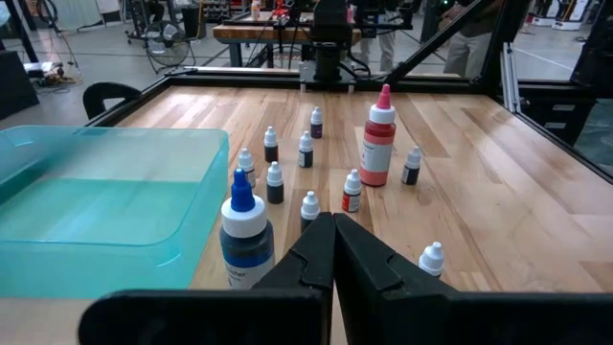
- Suppose the lens is sharp at the distance of the blue-capped bottle at x=245, y=234. Is the red-topped bottle at x=379, y=128 blurry from being behind the focus or in front of the focus?
- Behind the focus.
- Suppose one were moved onto the camera's line of sight to the other, both keeping their distances. Which of the blue-capped bottle at x=245, y=234 or the red-topped bottle at x=379, y=128 would do the blocking?
- The blue-capped bottle.
- Calling sorted(objects, key=lambda o: o.y) on pixel coordinates with y pointing down, which is last, the blue-capped bottle at x=245, y=234 or the red-topped bottle at x=379, y=128?
- The blue-capped bottle.
- If the red-topped bottle at x=379, y=128 were pushed directly away from the blue-capped bottle at x=245, y=234, would it move to the left or right in the image?
- Right.
- If I'm facing the camera, should I look to my left or right of the red-topped bottle at x=379, y=128 to find the white cap at x=275, y=173?
- Right.
